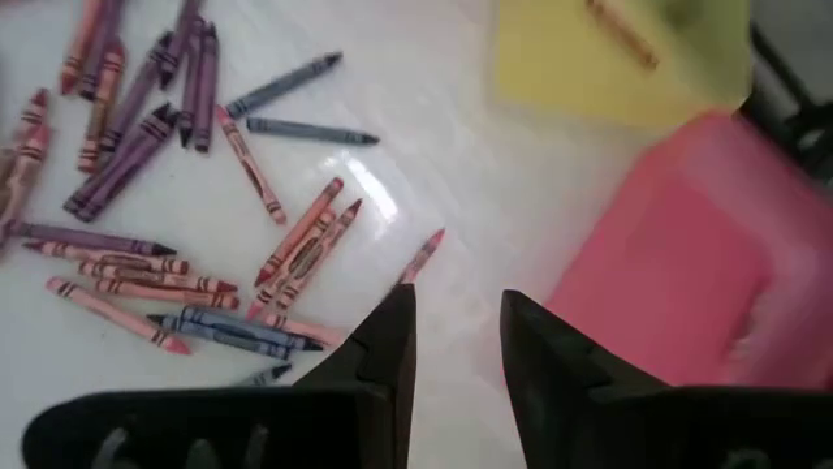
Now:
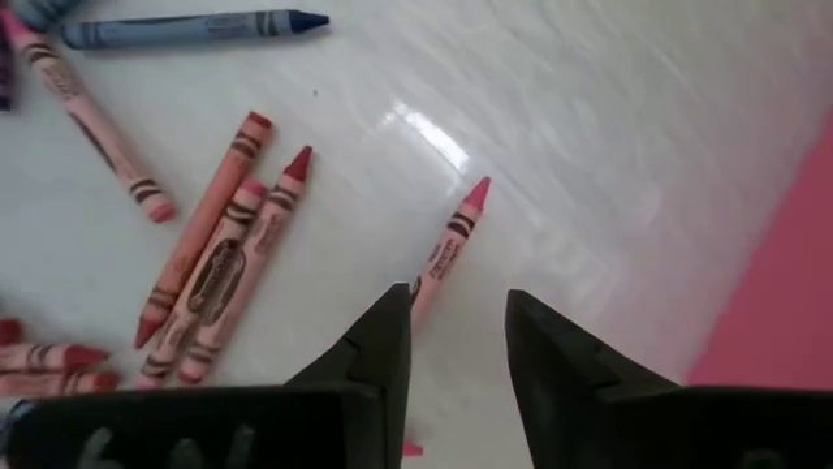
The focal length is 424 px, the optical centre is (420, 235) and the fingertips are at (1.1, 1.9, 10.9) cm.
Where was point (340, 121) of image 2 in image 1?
[376, 189]
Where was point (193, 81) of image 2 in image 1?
[307, 157]
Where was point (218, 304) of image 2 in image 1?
[304, 269]
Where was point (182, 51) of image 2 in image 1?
[304, 141]
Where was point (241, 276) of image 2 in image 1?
[319, 257]
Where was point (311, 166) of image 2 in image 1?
[359, 208]
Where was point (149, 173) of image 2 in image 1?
[276, 198]
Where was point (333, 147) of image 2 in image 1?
[371, 201]
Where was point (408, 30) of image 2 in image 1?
[414, 151]
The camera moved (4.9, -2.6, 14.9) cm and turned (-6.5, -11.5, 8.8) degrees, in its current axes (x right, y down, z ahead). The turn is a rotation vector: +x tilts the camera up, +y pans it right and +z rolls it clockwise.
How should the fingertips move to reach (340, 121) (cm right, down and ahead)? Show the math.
In image 1: (376, 189)
Lens distortion: small
Without the rotation = (376, 189) rotated by (6.5, 11.5, -8.8) degrees = (451, 141)
Shift in x = 451 - 340 = 111 px
Pixels from centre = 451 - 420 = 31 px
Depth = (focal length * move right - pixels from centre * move ahead) / shift = (424 * 4.9 - 31 * 14.9) / 111 = (2077.6 - 461.9) / 111 = 1615.7 / 111 = 14.6 cm
Right of the camera = (x - centre x) * depth / focal length = (340 - 420) * 14.6 / 424 = -2.8 cm
Down from the camera = (y - centre y) * depth / focal length = (121 - 235) * 14.6 / 424 = -3.9 cm
Offset = (right, down, depth) - fingertips = (-2.8, -3.9, 14.6) - (1.1, 1.9, 10.9) = (-3.9, -5.8, 3.7) cm
Between the fingers? no
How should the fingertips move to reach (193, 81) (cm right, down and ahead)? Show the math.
In image 1: (307, 157)
Lens distortion: small
Without the rotation = (307, 157) rotated by (6.5, 11.5, -8.8) degrees = (379, 122)
Shift in x = 379 - 193 = 186 px
Pixels from centre = 379 - 420 = -41 px
Depth = (focal length * move right - pixels from centre * move ahead) / shift = (424 * 4.9 - (-41) * 14.9) / 186 = (2077.6 - (-610.9)) / 186 = 2688.5 / 186 = 14.5 cm
Right of the camera = (x - centre x) * depth / focal length = (193 - 420) * 14.5 / 424 = -7.8 cm
Down from the camera = (y - centre y) * depth / focal length = (81 - 235) * 14.5 / 424 = -5.3 cm
Offset = (right, down, depth) - fingertips = (-7.8, -5.3, 14.5) - (1.1, 1.9, 10.9) = (-8.9, -7.2, 3.6) cm
Between the fingers? no
